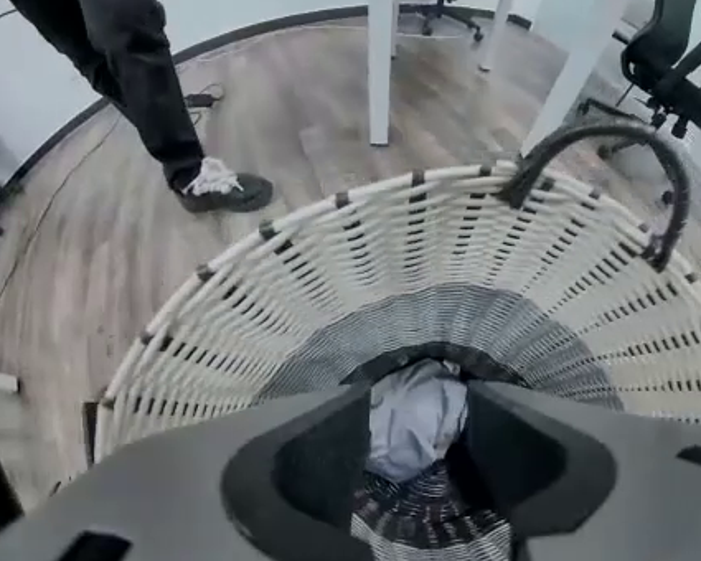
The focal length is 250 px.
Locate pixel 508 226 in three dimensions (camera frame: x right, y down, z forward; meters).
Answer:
(0.110, -0.038, 0.150)

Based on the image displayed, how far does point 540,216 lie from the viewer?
0.444ft

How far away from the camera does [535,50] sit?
1138mm

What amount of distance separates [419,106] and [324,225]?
94.0 centimetres

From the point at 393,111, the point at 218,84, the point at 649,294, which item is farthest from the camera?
the point at 218,84

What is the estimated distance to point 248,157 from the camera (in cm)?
76.2

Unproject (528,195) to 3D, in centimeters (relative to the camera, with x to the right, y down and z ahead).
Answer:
(11.0, -5.4, 12.5)

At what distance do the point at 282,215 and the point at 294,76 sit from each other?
0.844m

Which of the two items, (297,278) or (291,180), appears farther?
(291,180)

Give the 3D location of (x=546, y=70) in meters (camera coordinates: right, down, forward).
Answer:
(1.176, -1.394, 0.973)

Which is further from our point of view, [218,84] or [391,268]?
[218,84]

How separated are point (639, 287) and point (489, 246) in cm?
12.8

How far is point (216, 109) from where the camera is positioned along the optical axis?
0.941 m

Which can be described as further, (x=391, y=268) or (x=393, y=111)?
(x=393, y=111)

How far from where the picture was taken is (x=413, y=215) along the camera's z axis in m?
0.142

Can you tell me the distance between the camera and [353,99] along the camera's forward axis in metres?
0.841

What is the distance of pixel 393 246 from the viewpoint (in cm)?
16.1

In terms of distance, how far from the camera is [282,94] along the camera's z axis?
91.6 cm

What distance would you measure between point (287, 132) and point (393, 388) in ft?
2.734

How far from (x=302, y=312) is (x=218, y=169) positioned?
0.584 meters

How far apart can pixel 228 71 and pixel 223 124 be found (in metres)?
0.618

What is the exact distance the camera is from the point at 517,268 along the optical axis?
0.598 feet

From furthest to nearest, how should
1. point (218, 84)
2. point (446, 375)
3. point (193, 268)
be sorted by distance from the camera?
point (218, 84) > point (193, 268) > point (446, 375)
